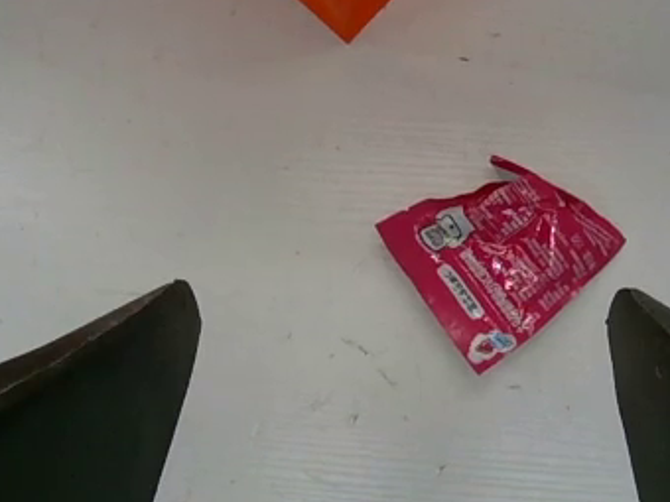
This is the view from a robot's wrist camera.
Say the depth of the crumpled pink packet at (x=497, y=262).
38.1cm

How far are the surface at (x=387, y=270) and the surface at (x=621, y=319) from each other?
26.9cm

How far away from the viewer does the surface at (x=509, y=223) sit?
37.8cm

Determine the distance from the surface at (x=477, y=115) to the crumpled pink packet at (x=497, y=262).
8.2cm

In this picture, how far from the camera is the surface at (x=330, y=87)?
41.6cm

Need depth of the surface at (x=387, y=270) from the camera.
40.6cm

